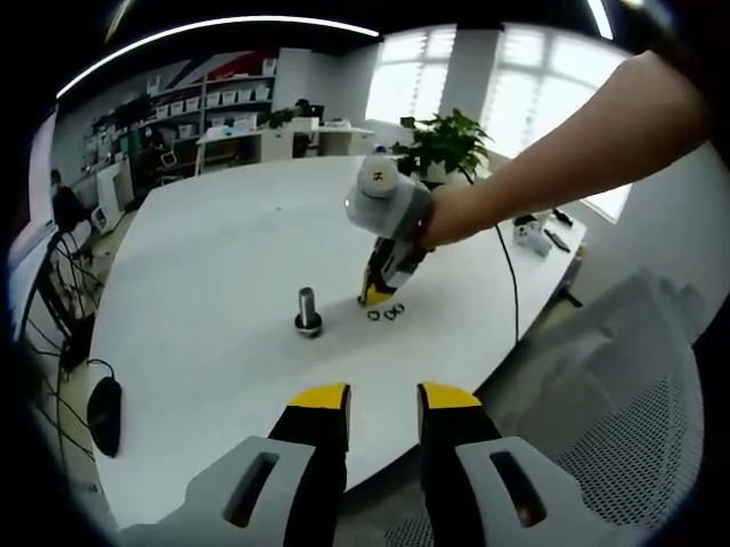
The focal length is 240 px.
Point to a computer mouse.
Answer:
(103, 416)

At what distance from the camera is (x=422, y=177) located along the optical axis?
0.881m

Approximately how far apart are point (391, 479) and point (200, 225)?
63.7 centimetres

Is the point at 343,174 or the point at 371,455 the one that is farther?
the point at 343,174

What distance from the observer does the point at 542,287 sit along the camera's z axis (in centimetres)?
48.8

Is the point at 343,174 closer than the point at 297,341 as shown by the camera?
No

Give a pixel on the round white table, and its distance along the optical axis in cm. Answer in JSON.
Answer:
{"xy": [205, 262], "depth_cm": 37.2}

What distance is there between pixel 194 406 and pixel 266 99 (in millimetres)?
5470

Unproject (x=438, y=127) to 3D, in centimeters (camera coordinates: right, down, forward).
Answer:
(25.2, -65.5, 87.4)

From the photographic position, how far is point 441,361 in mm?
301

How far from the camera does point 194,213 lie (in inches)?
20.14

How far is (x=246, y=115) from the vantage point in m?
3.522

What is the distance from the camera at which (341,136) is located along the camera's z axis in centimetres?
300.5

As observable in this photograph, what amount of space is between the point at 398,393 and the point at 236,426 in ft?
0.619

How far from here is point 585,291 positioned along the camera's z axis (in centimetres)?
175.6

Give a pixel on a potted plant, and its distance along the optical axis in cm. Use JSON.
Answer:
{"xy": [439, 143], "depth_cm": 80.8}

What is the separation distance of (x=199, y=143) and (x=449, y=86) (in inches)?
119.92

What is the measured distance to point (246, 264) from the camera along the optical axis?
15.23 inches

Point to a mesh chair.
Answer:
[616, 399]

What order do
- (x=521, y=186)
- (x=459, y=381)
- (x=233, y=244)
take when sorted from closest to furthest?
(x=521, y=186)
(x=459, y=381)
(x=233, y=244)

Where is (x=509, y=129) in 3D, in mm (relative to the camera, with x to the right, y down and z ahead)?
(1380, -1596, 1947)
